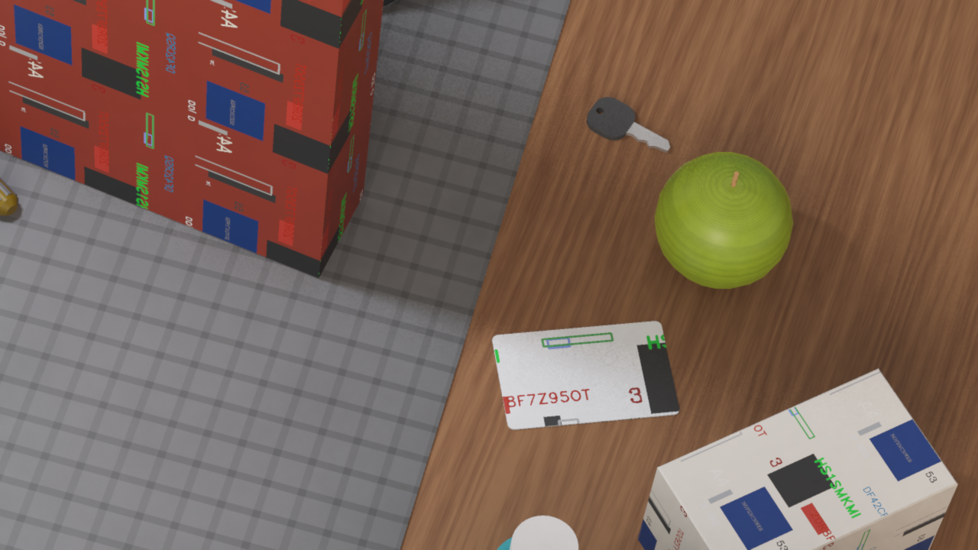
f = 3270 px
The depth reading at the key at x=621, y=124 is 169 centimetres.
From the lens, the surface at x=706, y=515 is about 150 centimetres away.
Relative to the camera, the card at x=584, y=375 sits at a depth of 161 centimetres.
